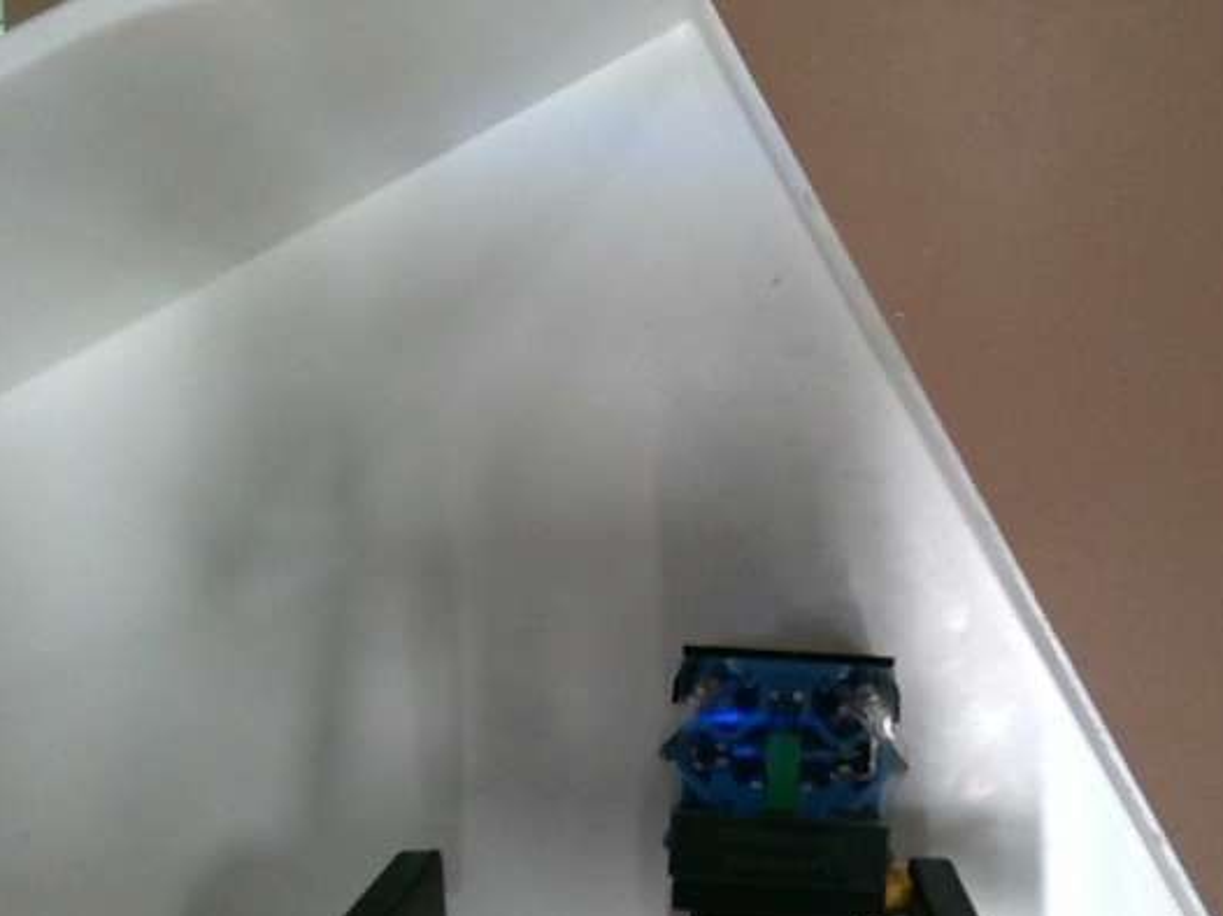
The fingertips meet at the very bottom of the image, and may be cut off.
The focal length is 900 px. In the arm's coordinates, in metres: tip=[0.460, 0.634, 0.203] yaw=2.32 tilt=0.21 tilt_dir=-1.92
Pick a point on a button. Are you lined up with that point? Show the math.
Button: pixel (780, 852)
Spot straight below the gripper: (683, 889)
Offset right in the image ≈ 0.019 m
Offset up in the image ≈ 0.015 m
Image right, in the arm's axes = (cos(yaw), sin(yaw)) = (cos(2.32), sin(2.32)) = (-0.681, 0.732)
Image up, in the arm's axes = (-sin(yaw), cos(yaw)) = (-0.732, -0.681)
Move = offset right × image right + offset up × image up = 0.019 × (-0.681, 0.732) + 0.015 × (-0.732, -0.681) = (-0.024, 0.004) m
New position = tip + move = (0.460, 0.634) + (-0.024, 0.004) = (0.436, 0.638) m
Distance to move = √((-0.024)² + 0.004²) = 0.024 m
Lined up (within 0.02 m)? 0.024 ≥ 0.02, so no
